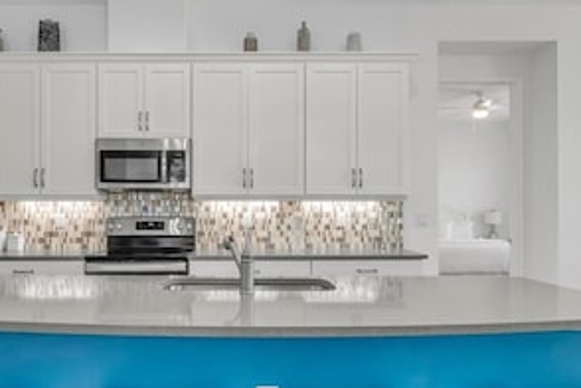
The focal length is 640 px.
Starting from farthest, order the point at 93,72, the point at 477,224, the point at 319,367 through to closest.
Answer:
1. the point at 477,224
2. the point at 93,72
3. the point at 319,367

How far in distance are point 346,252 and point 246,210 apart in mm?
903

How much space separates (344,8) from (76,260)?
9.58ft

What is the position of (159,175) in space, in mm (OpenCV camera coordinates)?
(-993, -138, 4771)

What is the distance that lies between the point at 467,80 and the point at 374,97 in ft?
4.87

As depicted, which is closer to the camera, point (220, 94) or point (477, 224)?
point (220, 94)

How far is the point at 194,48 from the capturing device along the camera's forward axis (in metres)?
5.19

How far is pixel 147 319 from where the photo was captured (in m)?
1.72

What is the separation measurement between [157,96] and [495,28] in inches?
112

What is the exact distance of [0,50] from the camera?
4.93 m

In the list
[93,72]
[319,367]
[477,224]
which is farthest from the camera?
[477,224]

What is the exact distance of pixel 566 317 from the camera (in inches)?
69.9

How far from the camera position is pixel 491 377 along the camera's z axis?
2.11 meters

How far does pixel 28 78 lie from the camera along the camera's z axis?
15.8ft

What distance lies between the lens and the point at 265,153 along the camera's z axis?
4.88m

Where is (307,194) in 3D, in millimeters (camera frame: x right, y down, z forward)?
(119, 11, 4899)

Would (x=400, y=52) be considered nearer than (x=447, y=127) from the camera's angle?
Yes

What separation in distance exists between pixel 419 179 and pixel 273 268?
61.9 inches

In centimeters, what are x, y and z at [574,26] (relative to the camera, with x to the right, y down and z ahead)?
(235, -139, 550)

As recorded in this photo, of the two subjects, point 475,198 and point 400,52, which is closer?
point 400,52

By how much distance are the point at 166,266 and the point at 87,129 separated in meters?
1.24

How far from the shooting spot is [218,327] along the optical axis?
1.65 meters

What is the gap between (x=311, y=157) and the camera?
16.1 feet
